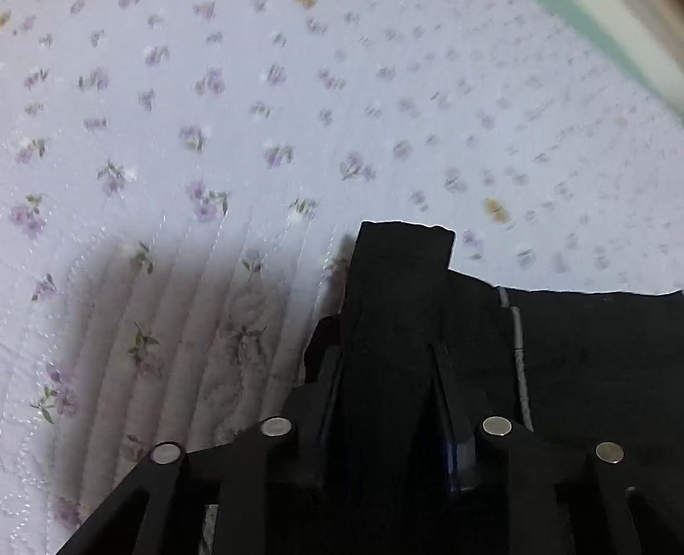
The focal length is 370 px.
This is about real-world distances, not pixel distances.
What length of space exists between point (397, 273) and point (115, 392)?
0.110 metres

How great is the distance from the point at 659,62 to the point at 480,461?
848 millimetres

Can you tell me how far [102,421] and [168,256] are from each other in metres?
0.065

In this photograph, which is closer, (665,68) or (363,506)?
(363,506)

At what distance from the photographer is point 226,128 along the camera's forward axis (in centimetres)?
15.6

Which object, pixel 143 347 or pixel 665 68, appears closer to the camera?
pixel 143 347

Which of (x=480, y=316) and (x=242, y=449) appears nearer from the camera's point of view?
(x=242, y=449)

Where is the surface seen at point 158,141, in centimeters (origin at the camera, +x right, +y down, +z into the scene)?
(-8.2, -5.7, 14.1)

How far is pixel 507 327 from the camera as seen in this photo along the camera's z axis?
6.14 inches

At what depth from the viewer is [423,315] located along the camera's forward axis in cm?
12.3

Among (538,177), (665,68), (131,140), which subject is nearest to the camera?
(131,140)

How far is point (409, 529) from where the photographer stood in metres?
0.096

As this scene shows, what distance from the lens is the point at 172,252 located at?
0.426 ft

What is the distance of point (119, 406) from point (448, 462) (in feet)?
0.343

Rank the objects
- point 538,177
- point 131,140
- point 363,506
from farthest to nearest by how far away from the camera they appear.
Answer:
point 538,177
point 131,140
point 363,506

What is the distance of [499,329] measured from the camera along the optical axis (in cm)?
15.5

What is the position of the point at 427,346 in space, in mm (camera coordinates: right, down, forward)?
(27, 23, 117)

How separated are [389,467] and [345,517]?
0.021 metres

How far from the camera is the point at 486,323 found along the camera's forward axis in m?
0.154

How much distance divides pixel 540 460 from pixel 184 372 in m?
0.110

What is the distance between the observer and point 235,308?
0.131 meters

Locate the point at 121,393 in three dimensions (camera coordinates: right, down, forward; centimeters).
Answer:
(-7.6, 4.0, 10.6)

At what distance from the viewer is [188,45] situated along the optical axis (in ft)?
0.528
